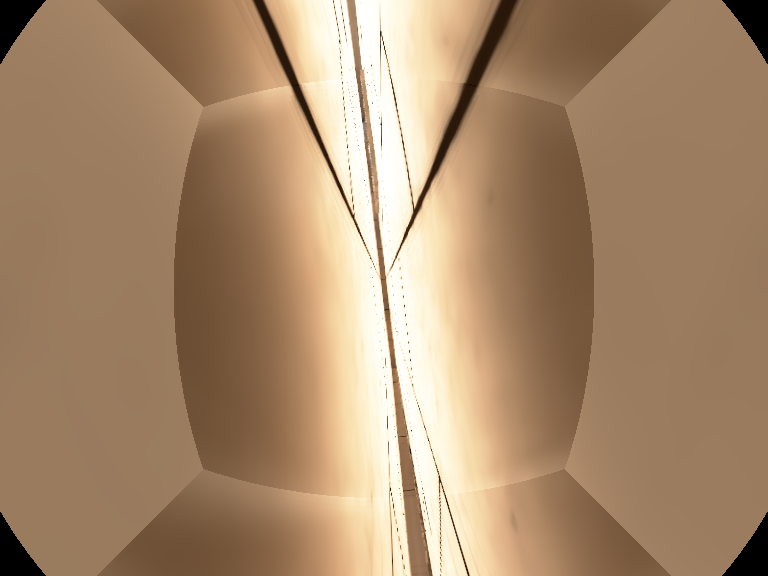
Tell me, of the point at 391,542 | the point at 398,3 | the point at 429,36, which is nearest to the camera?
the point at 429,36

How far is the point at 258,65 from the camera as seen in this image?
0.038m

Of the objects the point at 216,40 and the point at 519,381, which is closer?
the point at 216,40

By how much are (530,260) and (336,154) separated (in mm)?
144

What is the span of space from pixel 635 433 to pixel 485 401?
0.281ft

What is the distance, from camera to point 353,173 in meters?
0.315

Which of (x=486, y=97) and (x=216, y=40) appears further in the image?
(x=486, y=97)

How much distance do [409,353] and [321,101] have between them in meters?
0.525

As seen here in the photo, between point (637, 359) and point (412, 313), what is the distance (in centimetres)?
38.0

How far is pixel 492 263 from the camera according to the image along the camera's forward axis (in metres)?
0.090

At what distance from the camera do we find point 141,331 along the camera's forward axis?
0.016 m

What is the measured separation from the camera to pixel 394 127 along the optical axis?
0.311 meters

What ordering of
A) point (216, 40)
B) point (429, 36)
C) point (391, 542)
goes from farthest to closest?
point (391, 542), point (429, 36), point (216, 40)

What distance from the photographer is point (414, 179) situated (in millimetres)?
228

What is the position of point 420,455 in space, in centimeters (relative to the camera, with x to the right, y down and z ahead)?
(8.5, 39.2, 53.9)

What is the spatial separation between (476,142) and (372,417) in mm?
193

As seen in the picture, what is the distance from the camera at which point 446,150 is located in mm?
120

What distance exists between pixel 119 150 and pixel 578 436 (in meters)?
0.085

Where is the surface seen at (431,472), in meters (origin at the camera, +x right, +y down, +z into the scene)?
(0.073, 0.283, 0.339)

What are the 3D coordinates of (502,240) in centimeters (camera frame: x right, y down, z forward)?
(3.8, -1.5, 7.9)

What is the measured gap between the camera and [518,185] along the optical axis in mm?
63

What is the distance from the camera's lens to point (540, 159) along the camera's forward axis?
50 mm

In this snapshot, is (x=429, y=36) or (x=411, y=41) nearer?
(x=429, y=36)
